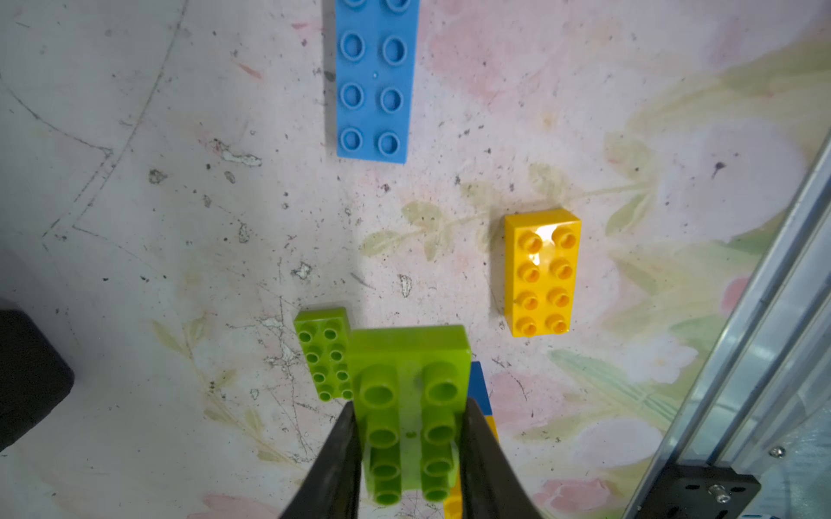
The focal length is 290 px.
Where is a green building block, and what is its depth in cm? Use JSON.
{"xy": [321, 327], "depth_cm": 18.1}
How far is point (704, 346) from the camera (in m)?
0.191
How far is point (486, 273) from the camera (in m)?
0.175
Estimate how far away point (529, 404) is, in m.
0.217
